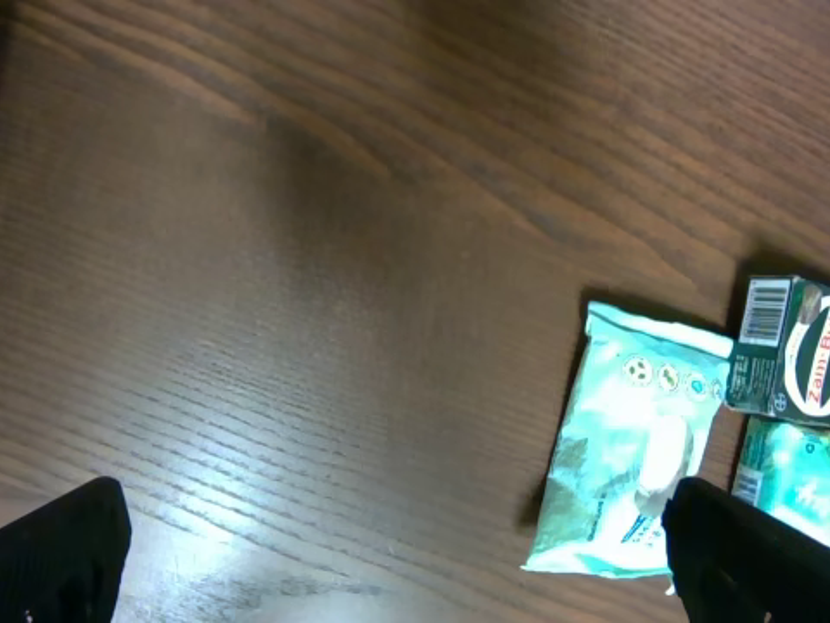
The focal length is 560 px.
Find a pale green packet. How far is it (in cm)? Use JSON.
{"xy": [654, 371], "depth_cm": 24.4}
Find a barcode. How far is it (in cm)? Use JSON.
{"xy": [765, 308], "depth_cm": 25.9}
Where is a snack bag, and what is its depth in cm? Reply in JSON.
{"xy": [808, 473], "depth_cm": 25.4}
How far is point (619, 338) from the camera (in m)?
0.249
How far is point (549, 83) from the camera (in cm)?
26.1
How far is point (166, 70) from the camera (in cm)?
24.0
